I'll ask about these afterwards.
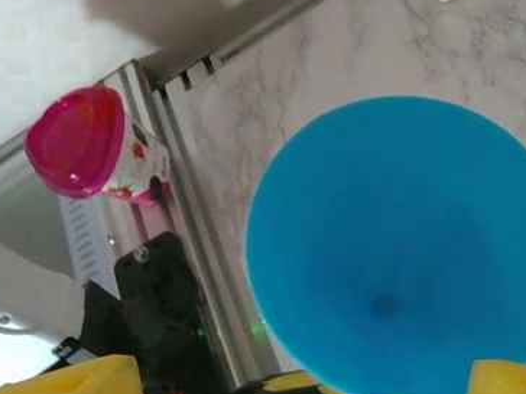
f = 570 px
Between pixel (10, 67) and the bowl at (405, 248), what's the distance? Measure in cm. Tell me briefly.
About 54.6 cm.
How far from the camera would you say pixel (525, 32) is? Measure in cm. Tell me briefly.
Depth: 44.2 cm.
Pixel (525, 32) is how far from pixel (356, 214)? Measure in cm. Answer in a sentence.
I'd say 37.6 cm.
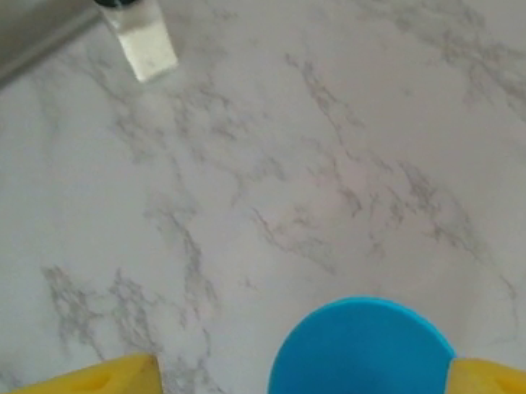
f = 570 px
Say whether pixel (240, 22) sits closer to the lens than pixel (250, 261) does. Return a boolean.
False
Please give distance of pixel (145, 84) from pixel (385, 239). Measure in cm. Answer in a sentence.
That's roughly 24.3 cm.
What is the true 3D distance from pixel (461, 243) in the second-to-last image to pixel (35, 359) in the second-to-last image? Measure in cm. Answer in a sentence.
They're about 29.7 cm apart.
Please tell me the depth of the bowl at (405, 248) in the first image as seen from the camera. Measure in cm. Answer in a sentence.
The camera is 14.5 cm from the bowl at (405, 248) in the first image.
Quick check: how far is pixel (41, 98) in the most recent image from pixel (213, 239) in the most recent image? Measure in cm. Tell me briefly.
roughly 20.1 cm
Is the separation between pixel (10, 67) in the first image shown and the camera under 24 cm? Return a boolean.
False
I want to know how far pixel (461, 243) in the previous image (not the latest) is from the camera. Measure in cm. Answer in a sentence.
It's about 14.1 cm away.
